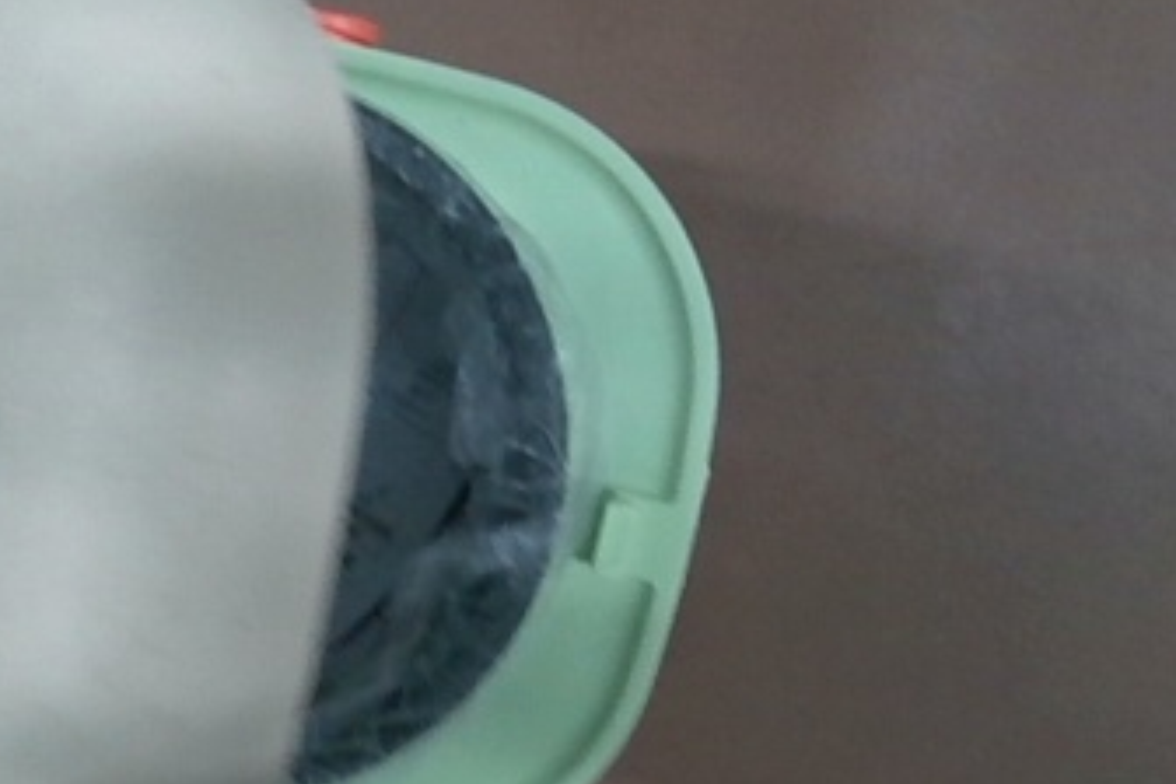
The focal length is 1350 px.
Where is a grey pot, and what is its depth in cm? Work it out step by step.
Pixel: (446, 439)
Edge pixels: (419, 740), (472, 189)
Size in the image = √((472 − 419)² + (740 − 189)²) = 554 px
Physical size ≈ 9.0 cm
Distance from the camera = focal length × physical size ÷ size in the image = 1350 × 9.0 ÷ 554 = 21.9 cm
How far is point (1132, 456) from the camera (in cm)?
38.9
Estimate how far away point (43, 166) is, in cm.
13.9
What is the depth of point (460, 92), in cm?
24.9
